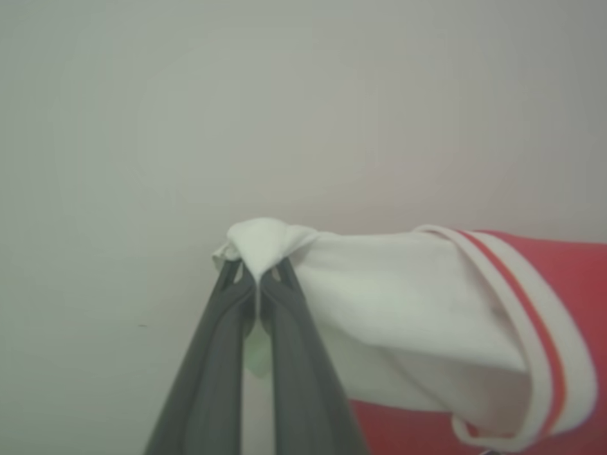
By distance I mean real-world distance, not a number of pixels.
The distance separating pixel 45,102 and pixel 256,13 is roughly 17.0 cm.
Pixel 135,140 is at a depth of 22.8 cm.
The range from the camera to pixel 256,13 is 22.7 cm.
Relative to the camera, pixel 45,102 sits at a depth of 20.5 cm.
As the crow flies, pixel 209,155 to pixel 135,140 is 5.8 cm.
